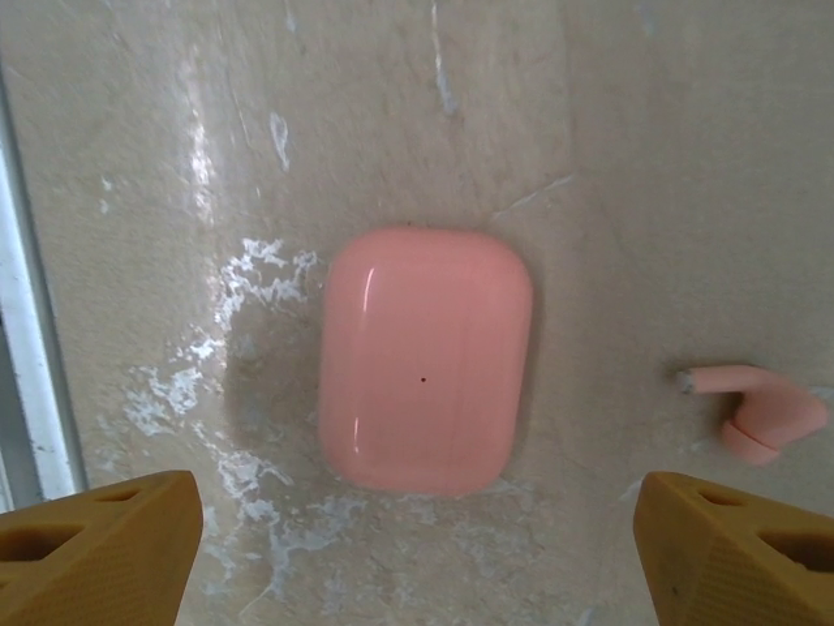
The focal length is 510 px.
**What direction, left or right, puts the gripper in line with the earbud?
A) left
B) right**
B)

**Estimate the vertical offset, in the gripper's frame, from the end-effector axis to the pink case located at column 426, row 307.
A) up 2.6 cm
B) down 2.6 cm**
A)

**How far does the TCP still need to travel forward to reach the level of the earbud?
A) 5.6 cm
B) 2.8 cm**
B)

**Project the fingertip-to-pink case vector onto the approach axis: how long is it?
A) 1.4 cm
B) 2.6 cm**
B)

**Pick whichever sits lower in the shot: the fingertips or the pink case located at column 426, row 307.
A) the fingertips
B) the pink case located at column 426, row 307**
A)

